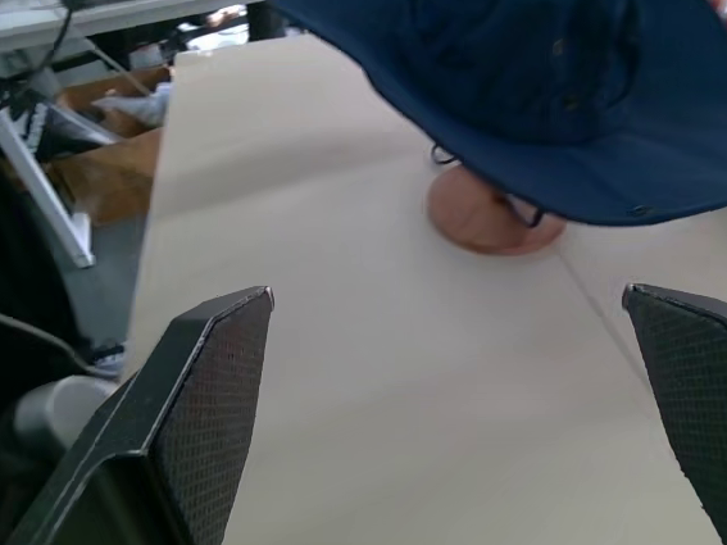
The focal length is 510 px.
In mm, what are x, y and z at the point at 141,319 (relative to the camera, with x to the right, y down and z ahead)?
(-182, 39, 417)

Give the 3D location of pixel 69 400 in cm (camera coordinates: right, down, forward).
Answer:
(-27.6, 12.1, 47.7)

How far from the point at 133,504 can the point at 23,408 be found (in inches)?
19.91

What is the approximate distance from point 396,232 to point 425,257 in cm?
4.0

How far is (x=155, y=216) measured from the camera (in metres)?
0.510

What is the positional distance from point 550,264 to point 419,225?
0.121 meters

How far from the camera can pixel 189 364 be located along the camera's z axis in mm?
68

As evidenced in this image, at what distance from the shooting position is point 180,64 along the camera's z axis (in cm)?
76.4

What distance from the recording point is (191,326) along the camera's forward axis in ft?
0.250

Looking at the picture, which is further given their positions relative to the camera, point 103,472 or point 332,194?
point 332,194

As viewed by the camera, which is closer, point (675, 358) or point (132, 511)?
point (132, 511)

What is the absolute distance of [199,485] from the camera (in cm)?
6.8

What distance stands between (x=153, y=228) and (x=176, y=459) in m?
0.474

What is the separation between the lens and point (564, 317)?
0.389m

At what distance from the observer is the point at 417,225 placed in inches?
18.55

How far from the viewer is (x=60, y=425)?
457 mm

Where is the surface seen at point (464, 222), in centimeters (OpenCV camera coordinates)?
(9.3, -4.6, 46.1)

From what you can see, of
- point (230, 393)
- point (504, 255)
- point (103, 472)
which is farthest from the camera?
point (504, 255)

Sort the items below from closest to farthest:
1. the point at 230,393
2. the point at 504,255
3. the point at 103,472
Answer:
1. the point at 103,472
2. the point at 230,393
3. the point at 504,255

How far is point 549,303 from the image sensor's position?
401 mm

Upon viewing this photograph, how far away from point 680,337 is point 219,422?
77mm

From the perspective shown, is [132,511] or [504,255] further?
[504,255]

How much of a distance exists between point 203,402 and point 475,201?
435mm
